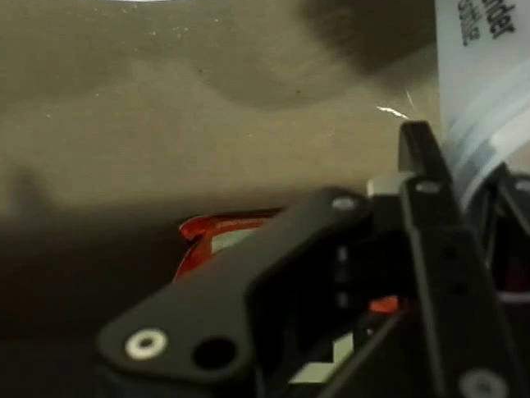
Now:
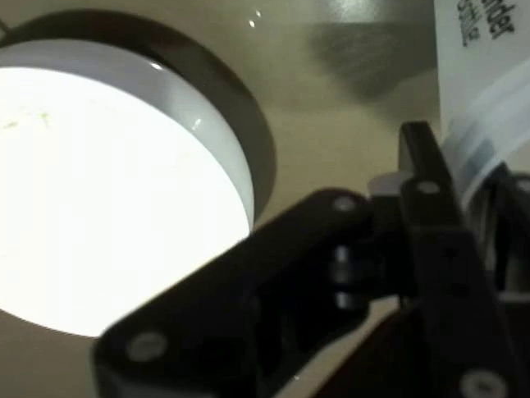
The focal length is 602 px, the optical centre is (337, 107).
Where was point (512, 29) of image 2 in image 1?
moved
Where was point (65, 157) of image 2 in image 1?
out of view
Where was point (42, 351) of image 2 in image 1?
[103, 124]
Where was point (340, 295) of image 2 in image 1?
on the gripper
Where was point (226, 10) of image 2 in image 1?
out of view
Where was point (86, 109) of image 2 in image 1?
out of view
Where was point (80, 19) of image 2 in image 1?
out of view
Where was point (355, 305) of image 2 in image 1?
on the gripper
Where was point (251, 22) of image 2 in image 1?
out of view
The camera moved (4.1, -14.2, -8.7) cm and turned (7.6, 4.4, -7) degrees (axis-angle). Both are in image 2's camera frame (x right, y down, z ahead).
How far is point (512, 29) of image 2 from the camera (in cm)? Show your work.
In image 1: it moved, so can't triangulate
Estimated depth ~ 16.0 cm
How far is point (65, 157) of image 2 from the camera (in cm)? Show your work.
In image 1: out of view, so can't triangulate
Estimated depth ~ 26.3 cm
